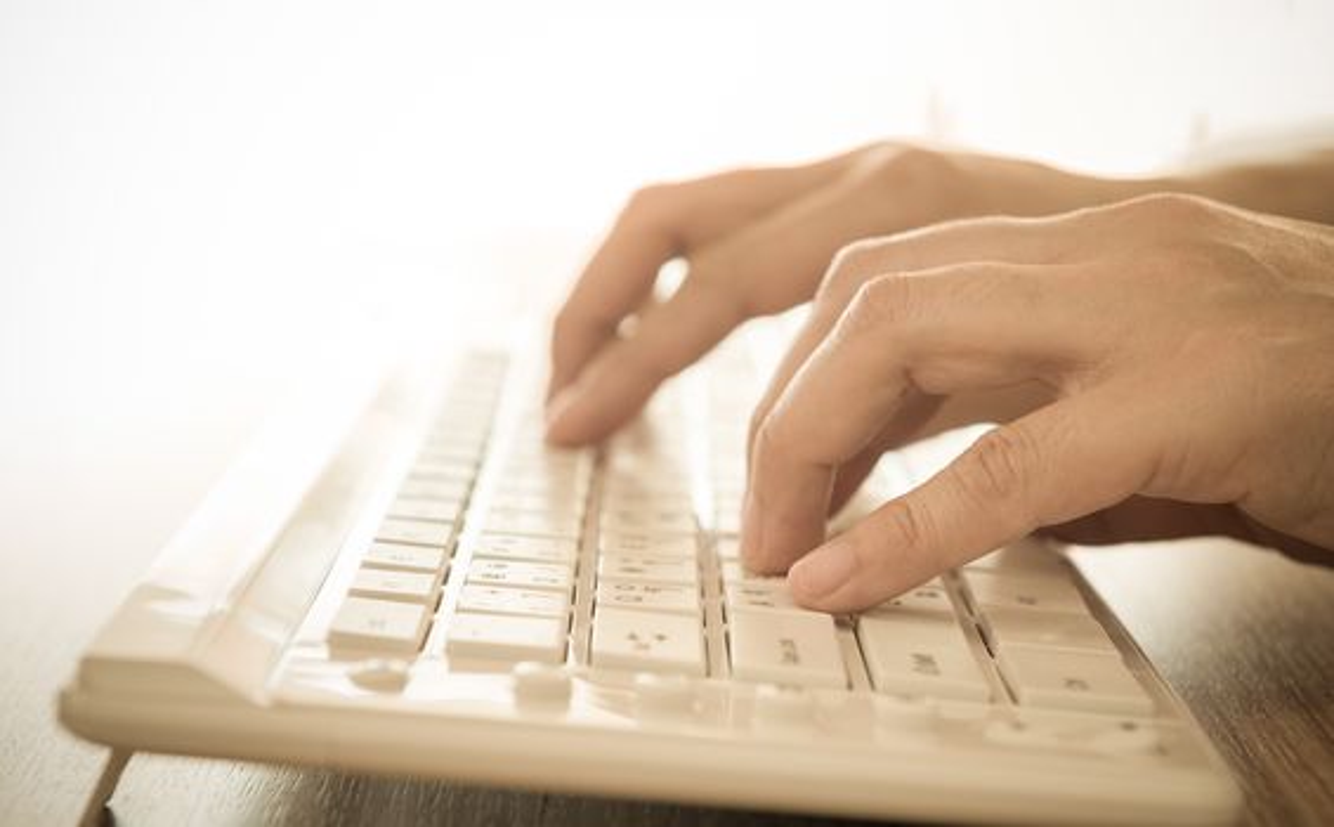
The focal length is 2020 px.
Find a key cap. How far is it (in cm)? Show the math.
Pixel: (1073, 681)
Edges: (1002, 665), (1151, 700)
Size in the image = sqrt((1151 - 1002)^2 + (700 - 665)^2) = 153 px
Real size ≈ 1.7 cm
Distance from the camera = focal length * real size / size in the image = 2020 * 1.7 / 153 = 22.4 cm
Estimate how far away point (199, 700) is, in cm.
21.1
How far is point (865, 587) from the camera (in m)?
0.237
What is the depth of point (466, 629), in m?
0.226
